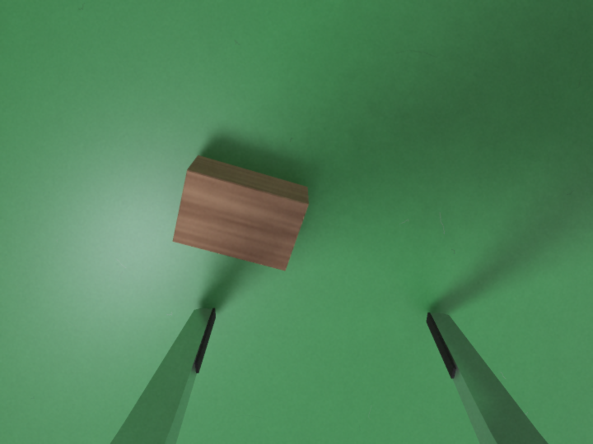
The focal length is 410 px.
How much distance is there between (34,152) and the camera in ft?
0.444

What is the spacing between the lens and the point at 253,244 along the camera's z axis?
0.435ft

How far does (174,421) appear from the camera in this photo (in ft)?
0.367

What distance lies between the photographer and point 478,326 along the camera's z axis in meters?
0.167

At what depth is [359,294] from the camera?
0.160 metres

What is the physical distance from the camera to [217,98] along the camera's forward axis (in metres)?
0.128

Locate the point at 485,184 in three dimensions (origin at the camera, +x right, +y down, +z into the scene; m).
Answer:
(0.064, -0.013, 0.140)

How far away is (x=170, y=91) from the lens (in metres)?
0.127

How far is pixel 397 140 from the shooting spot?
5.26 inches

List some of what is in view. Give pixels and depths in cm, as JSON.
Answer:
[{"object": "block", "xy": [240, 213], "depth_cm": 12.8}]

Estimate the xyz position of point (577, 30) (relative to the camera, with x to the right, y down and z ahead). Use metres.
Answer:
(0.082, -0.056, 0.120)
